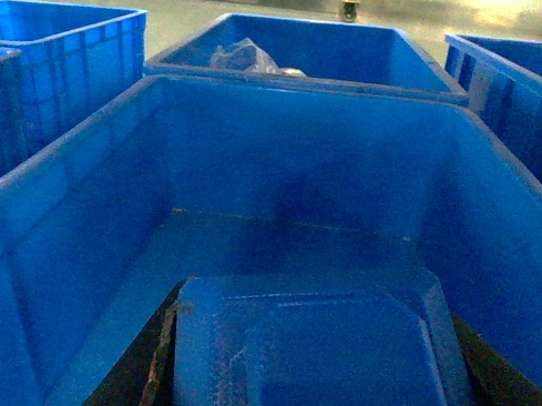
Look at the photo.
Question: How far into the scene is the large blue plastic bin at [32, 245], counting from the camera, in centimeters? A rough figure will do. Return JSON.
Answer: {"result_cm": 26}

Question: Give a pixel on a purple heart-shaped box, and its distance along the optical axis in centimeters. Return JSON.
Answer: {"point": null, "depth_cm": null}

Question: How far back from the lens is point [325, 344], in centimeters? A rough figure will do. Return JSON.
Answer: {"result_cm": 7}

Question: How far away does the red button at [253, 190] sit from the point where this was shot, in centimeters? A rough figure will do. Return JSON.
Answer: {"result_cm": null}

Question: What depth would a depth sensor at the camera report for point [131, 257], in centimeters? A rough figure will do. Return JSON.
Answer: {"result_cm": 42}

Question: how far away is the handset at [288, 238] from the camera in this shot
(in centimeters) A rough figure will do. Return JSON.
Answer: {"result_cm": null}

